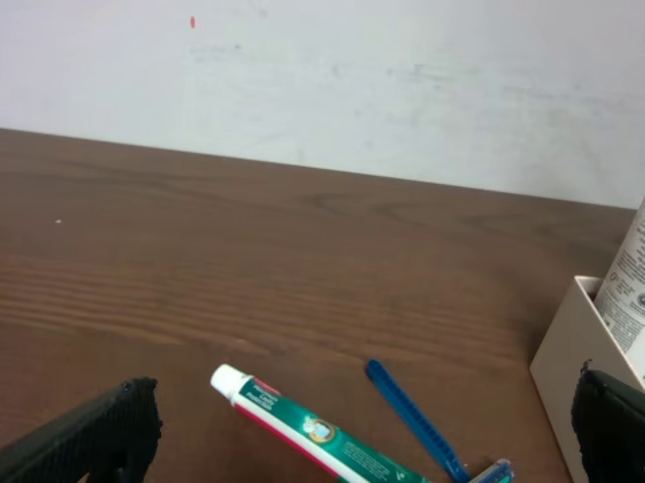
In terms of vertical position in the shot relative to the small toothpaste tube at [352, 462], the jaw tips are further up.
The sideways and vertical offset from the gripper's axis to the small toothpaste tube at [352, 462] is 0.2 cm left and 14.5 cm down.
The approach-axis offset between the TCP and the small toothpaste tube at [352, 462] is 9.3 cm.
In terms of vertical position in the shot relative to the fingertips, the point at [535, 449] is further down.
